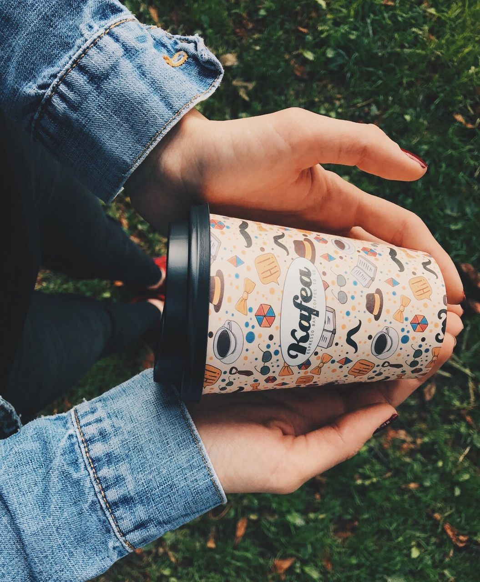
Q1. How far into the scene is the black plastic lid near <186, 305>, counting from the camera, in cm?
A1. 27.8 cm

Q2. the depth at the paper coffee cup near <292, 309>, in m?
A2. 0.284 m

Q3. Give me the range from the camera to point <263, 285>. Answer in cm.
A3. 28.2 cm

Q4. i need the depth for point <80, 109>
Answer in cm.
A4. 30.0 cm

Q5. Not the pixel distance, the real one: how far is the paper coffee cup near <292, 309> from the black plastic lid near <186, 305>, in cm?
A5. 4.9 cm

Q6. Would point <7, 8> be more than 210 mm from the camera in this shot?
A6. yes

